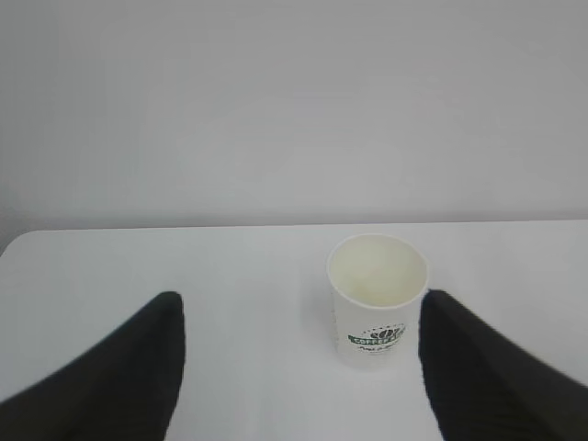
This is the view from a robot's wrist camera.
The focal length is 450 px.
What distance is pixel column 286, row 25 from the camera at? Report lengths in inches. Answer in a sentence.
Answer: The camera sees pixel column 286, row 25 at a depth of 18.6in.
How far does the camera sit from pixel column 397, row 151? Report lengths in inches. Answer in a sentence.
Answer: The distance from the camera to pixel column 397, row 151 is 22.8in.
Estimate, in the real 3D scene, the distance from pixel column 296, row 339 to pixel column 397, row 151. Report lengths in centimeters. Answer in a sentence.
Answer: The distance separating pixel column 296, row 339 and pixel column 397, row 151 is roughly 26.7cm.
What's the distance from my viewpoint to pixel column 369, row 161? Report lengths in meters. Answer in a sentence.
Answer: The distance from the camera to pixel column 369, row 161 is 0.588m.
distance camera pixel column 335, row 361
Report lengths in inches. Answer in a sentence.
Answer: The camera sees pixel column 335, row 361 at a depth of 18.1in.
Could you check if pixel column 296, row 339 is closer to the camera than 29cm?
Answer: No
